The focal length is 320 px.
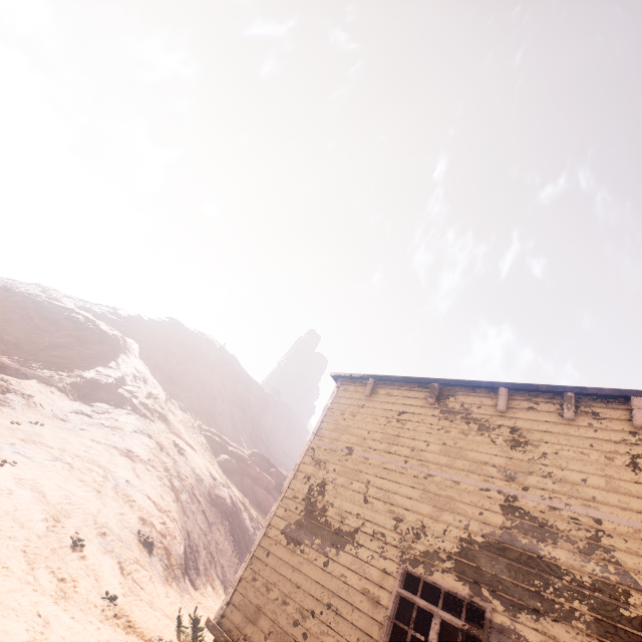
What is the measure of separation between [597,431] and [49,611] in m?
10.1

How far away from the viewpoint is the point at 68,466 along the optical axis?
11797 mm

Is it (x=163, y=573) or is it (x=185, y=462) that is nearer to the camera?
(x=163, y=573)

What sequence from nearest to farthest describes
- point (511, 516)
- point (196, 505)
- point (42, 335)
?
1. point (511, 516)
2. point (196, 505)
3. point (42, 335)

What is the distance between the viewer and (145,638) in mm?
6984

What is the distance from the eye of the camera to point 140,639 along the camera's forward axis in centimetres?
680

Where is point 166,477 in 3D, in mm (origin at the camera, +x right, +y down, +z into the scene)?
(-7891, 7993, 16344)

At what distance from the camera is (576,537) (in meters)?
4.67

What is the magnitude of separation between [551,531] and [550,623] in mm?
1129

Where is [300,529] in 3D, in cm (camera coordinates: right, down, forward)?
(-44, 448, 691)

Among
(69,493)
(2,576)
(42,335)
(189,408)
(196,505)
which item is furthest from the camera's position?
(189,408)

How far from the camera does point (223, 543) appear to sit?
57.4 feet

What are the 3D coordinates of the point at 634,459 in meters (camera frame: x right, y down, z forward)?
(4.86, 2.16, 4.98)

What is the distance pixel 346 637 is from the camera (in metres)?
5.15

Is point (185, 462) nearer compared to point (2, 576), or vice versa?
point (2, 576)

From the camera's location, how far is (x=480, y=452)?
6195 millimetres

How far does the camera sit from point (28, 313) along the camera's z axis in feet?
87.4

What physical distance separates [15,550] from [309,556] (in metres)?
6.16

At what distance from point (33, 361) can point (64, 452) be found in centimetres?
1384

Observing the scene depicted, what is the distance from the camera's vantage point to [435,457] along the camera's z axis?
6562mm

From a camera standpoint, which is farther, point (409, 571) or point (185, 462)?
point (185, 462)

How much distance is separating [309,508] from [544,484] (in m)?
4.61

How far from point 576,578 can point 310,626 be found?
4206 millimetres
